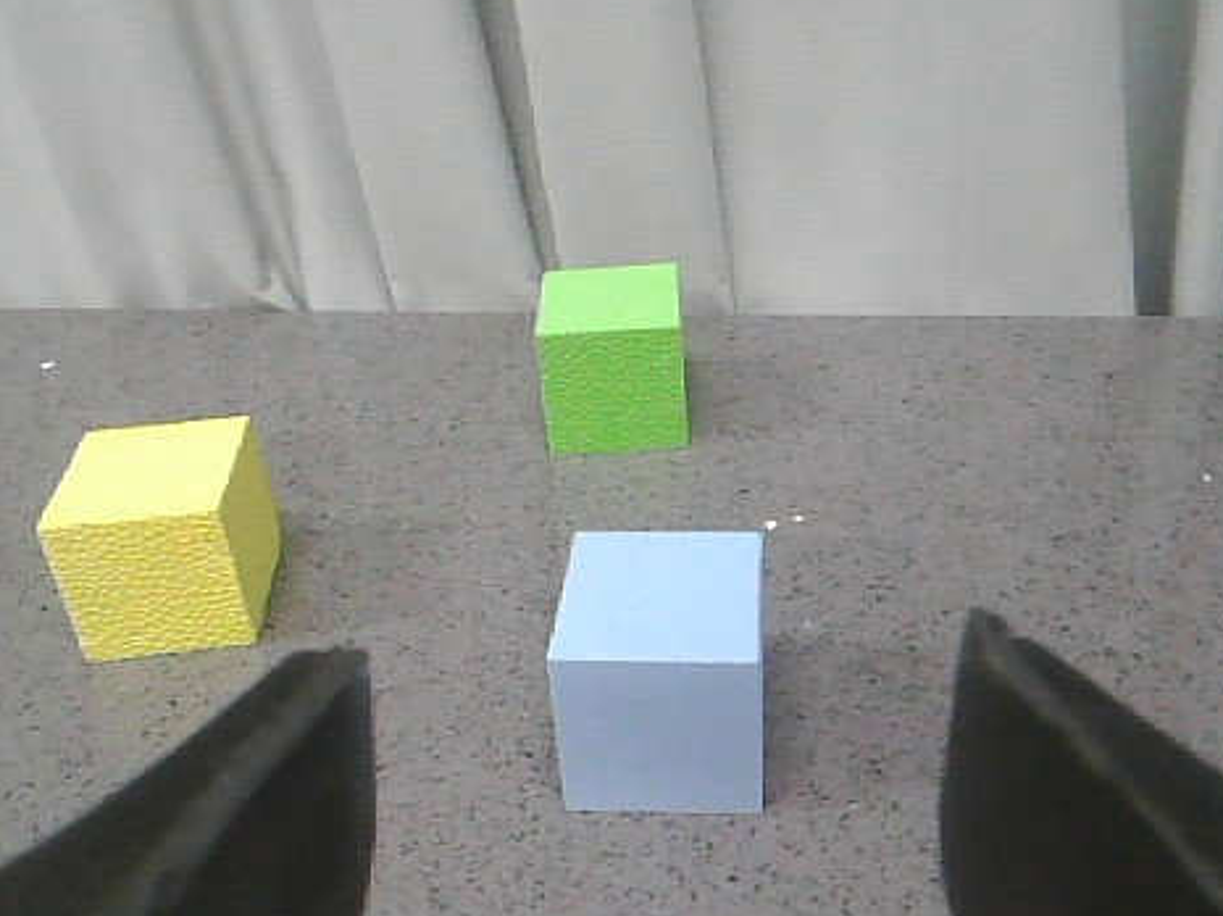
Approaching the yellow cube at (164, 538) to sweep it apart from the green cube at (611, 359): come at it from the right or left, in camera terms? Right
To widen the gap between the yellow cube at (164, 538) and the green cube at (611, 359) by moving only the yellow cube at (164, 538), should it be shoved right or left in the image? Left
